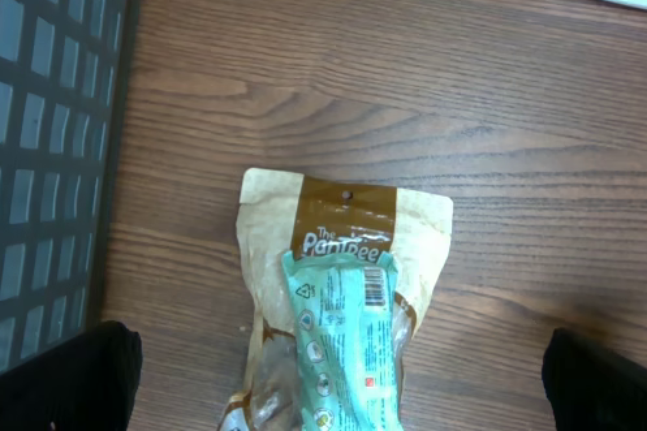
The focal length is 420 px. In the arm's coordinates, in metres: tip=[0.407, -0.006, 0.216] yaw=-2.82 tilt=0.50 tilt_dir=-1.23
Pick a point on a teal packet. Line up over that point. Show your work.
Teal packet: pixel (340, 285)
Where the gripper would land: (337, 260)
Offset right in the picture: about 0.002 m
Offset up in the picture: about -0.015 m
Picture right, in the arm's axes = (cos(yaw), sin(yaw)) = (cos(-2.82), sin(-2.82)) = (-0.949, -0.316)
Picture up, in the arm's axes = (-sin(yaw), cos(yaw)) = (0.316, -0.949)
Move = offset right * picture right + offset up * picture up = 0.002 * (-0.949, -0.316) + (-0.015) * (0.316, -0.949) = (-0.007, 0.014) m
Goal = tip + move = (0.407, -0.006) + (-0.007, 0.014) = (0.400, 0.008) m
Length of the move = sqrt((-0.007)^2 + 0.014^2) = 0.016 m
Lined up before moving (within 0.02 m)? 0.016 < 0.02, so yes
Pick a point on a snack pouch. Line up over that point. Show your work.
Snack pouch: pixel (371, 227)
Where the gripper would land: (337, 260)
Offset right in the picture: about 0.023 m
Offset up in the picture: about 0.021 m
Picture right, in the arm's axes = (cos(yaw), sin(yaw)) = (cos(-2.82), sin(-2.82)) = (-0.949, -0.316)
Picture up, in the arm's axes = (-sin(yaw), cos(yaw)) = (0.316, -0.949)
Move = offset right * picture right + offset up * picture up = 0.023 * (-0.949, -0.316) + 0.021 * (0.316, -0.949) = (-0.015, -0.027) m
Goal = tip + move = (0.407, -0.006) + (-0.015, -0.027) = (0.392, -0.033) m
Length of the move = sqrt((-0.015)^2 + (-0.027)^2) = 0.031 m
Lined up before moving (within 0.02 m)? 0.031 >= 0.02, so no
